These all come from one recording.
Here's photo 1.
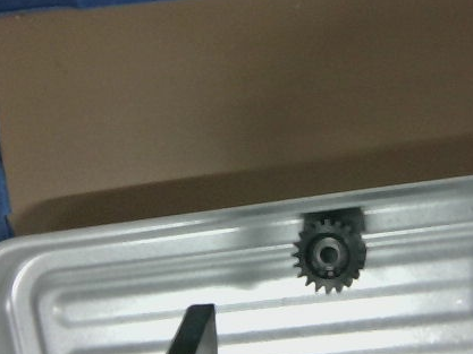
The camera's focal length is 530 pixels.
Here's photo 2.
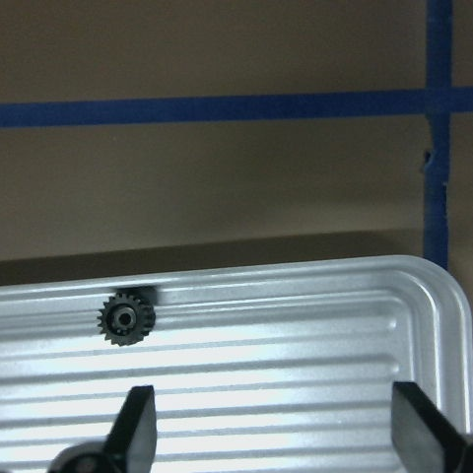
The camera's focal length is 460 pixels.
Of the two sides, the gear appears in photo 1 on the right.
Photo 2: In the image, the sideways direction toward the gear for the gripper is left.
